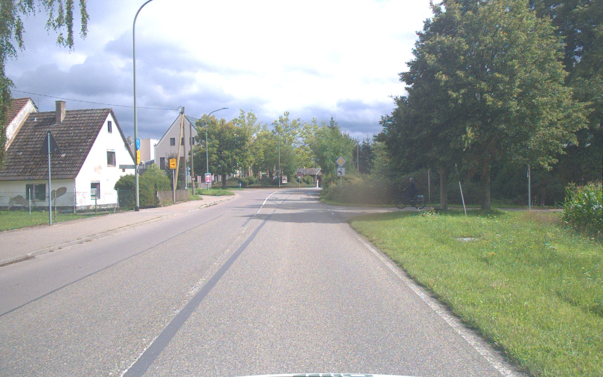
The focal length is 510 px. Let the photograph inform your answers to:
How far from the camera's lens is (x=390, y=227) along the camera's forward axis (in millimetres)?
16138

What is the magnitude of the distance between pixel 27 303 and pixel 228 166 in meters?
73.2

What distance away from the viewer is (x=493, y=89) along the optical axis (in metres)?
21.4

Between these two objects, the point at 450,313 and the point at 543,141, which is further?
the point at 543,141

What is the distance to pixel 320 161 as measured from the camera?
44725 millimetres

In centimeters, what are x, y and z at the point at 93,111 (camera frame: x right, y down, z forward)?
(-1681, -559, 4008)

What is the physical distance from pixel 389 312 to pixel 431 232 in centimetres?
899

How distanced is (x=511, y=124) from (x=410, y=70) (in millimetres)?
5527

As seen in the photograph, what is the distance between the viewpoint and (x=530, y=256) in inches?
383

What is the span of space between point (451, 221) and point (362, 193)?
1898 centimetres

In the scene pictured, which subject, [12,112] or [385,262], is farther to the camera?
[12,112]

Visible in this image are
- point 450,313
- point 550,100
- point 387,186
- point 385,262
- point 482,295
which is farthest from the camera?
point 387,186

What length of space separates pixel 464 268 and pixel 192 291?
456 cm

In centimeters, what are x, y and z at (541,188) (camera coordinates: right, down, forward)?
(1407, 18, 3035)

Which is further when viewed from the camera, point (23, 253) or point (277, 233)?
point (277, 233)

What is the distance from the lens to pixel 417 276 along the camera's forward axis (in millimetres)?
8396

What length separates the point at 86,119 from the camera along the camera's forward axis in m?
39.6

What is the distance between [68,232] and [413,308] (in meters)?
11.9

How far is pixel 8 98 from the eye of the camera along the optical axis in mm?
14047

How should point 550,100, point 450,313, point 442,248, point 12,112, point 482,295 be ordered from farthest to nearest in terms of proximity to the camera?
point 550,100 → point 12,112 → point 442,248 → point 482,295 → point 450,313

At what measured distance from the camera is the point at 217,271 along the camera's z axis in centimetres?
884

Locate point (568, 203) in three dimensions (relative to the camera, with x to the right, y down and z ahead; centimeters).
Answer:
(935, 62, 1807)

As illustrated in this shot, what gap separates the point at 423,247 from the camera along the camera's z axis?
11620 mm
